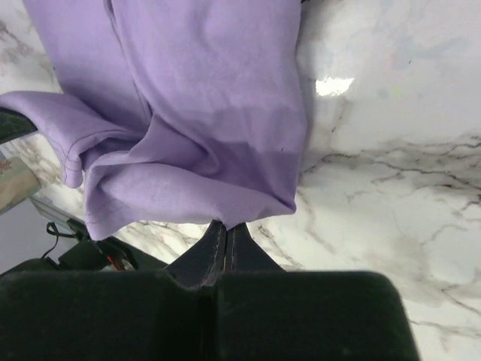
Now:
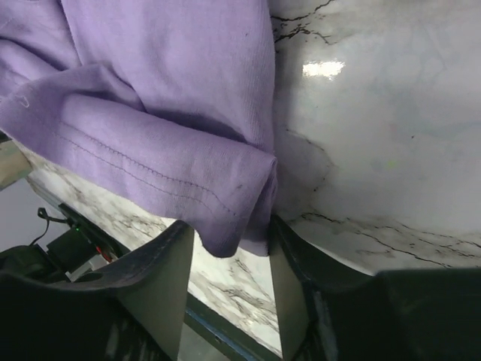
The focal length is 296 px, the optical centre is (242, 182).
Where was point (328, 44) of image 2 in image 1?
[340, 1]
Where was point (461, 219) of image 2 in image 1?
[453, 125]
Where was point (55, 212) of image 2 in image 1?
[62, 229]
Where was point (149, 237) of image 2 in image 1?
[169, 229]
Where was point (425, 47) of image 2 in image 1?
out of view
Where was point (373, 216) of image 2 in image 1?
[383, 142]
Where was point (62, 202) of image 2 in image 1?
[71, 217]
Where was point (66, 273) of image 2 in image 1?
hidden
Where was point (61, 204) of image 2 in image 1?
[69, 220]
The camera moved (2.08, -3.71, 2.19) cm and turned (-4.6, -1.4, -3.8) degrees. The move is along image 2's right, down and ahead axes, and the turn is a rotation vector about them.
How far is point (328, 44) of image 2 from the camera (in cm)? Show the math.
Match in image 1: (340, 1)
Lens distortion: small
With the camera's turn undone = (340, 1) rotated by (4.6, 1.4, 3.8) degrees = (367, -28)
Shift in y = -28 - 44 = -72 px
Pixels from centre = -28 - 182 = -210 px
Depth = (focal length * move down - pixels from centre * move ahead) / shift = (296 * (-3.71) - (-210) * 2.19) / (-72) = (-1098.16 - (-459.9)) / (-72) = -638.26 / (-72) = 8.9 cm
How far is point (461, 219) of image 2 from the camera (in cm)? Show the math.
Match in image 1: (453, 125)
Lens distortion: small
With the camera's turn undone = (453, 125) rotated by (4.6, 1.4, 3.8) degrees = (472, 114)
Shift in y = 114 - 219 = -105 px
Pixels from centre = 114 - 182 = -68 px
Depth = (focal length * move down - pixels from centre * move ahead) / shift = (296 * (-3.71) - (-68) * 2.19) / (-105) = (-1098.16 - (-148.92)) / (-105) = -949.24 / (-105) = 9.0 cm
